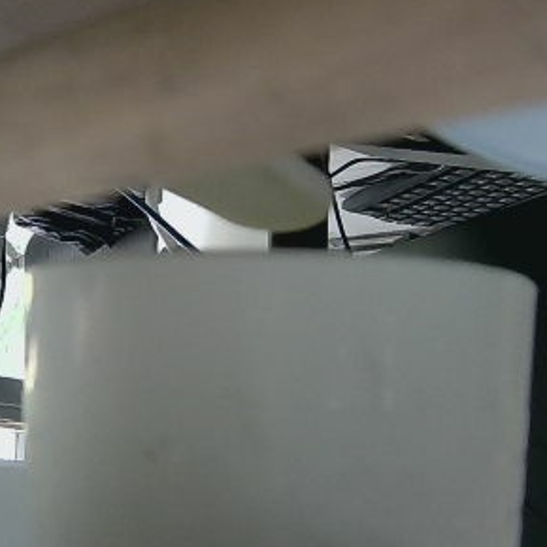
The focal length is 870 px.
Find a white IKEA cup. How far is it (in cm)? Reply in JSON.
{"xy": [276, 453], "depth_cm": 8.2}
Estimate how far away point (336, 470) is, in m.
0.083
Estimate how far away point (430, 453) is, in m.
0.087
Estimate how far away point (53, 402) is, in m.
0.094
